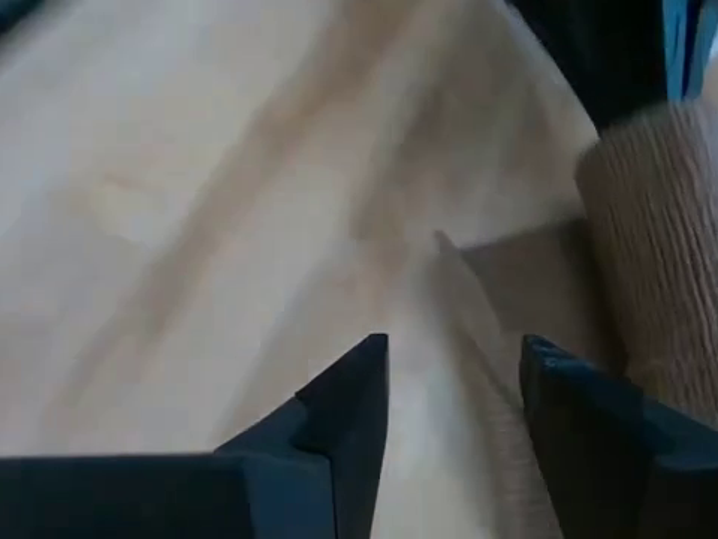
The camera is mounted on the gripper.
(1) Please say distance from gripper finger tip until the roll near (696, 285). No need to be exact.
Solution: Close to 6 cm.
